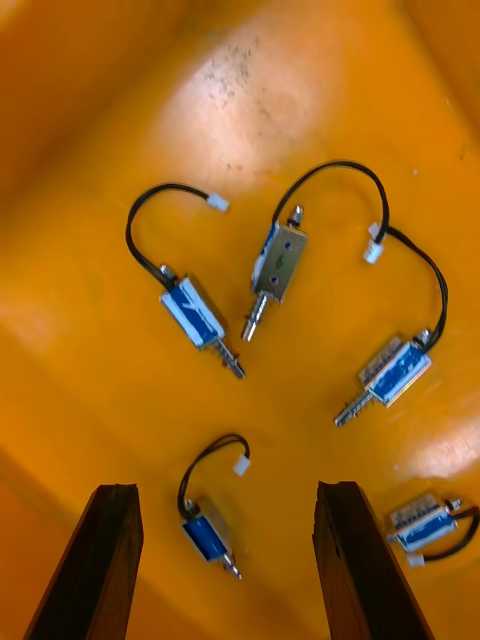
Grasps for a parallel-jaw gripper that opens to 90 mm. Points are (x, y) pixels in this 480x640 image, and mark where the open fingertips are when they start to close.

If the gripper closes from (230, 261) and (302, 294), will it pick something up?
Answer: Yes

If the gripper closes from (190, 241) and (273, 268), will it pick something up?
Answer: No

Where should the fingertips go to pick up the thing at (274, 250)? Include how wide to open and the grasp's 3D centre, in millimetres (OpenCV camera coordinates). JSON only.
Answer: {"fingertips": [[227, 268], [306, 296]], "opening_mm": 38, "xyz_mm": [16, -12, 175]}

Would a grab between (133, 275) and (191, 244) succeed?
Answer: Yes

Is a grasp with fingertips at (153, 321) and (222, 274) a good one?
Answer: Yes

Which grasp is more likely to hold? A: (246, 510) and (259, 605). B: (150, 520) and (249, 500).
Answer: B

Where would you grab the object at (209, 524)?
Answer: [[170, 529], [232, 502]]

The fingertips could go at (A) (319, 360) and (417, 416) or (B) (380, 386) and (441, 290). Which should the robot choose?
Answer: A

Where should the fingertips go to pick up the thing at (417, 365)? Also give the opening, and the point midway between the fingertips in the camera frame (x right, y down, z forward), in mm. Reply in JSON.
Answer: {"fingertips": [[363, 336], [433, 376]], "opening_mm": 41, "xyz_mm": [79, 22, 184]}

